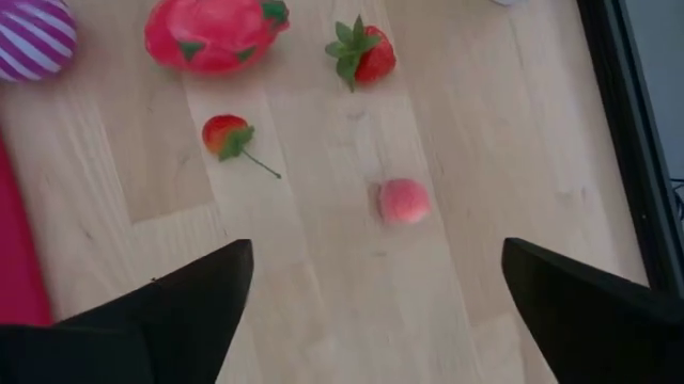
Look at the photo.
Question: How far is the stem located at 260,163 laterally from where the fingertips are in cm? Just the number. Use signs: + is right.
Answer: -5.9

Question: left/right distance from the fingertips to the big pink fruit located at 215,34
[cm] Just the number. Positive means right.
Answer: -7.6

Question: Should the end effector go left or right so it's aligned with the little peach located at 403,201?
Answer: right

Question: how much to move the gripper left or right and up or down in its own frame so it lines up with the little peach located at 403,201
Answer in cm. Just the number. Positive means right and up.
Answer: (2.6, -2.3)

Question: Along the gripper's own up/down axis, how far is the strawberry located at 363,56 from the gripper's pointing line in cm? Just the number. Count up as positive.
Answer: 6.1

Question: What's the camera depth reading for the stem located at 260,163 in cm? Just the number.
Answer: 20.0

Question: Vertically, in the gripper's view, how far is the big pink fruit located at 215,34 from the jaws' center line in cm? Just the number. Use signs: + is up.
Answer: 7.0

